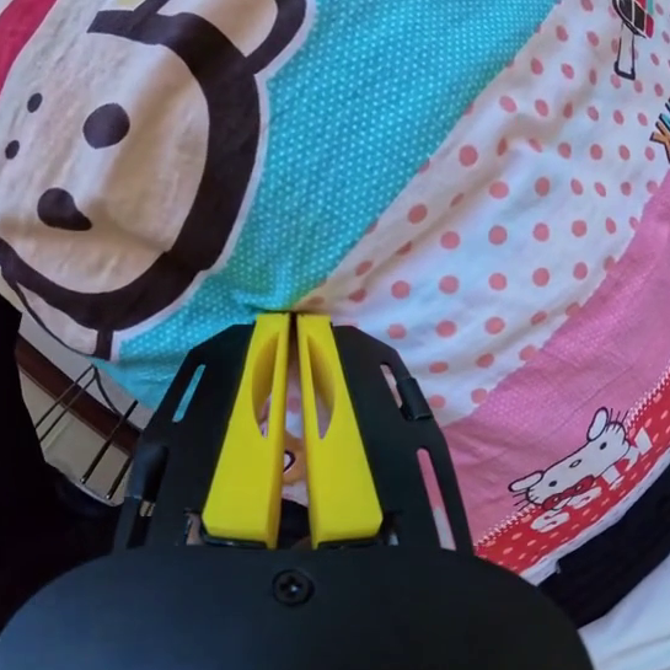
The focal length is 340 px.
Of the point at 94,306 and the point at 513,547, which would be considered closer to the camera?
the point at 94,306

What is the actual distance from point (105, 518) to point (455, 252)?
0.375 meters

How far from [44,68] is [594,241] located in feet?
0.753

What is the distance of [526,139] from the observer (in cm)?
11.1

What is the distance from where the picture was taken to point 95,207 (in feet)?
0.299

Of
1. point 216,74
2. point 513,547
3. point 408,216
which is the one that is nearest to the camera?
point 216,74

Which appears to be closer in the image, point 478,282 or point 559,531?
point 478,282

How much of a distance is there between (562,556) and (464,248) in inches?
11.73

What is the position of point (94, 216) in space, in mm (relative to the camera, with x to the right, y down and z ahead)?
(-80, -40, 93)

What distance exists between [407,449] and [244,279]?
0.075 meters

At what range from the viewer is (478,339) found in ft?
0.443

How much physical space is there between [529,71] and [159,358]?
185 millimetres

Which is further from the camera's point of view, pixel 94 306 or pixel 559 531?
pixel 559 531

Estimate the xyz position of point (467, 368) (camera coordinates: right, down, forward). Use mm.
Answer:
(56, 14, 139)

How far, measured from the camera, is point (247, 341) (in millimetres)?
101

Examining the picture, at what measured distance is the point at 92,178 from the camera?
0.087 m

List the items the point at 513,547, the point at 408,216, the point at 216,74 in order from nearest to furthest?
the point at 216,74 < the point at 408,216 < the point at 513,547

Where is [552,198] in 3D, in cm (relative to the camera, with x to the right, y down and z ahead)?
(9.1, -5.4, 12.0)

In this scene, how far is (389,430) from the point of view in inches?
3.12

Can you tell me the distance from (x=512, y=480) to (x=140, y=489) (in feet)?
0.599

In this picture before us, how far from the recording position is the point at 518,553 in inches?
8.21

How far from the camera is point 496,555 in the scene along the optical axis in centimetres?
20.3

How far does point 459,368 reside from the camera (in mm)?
139
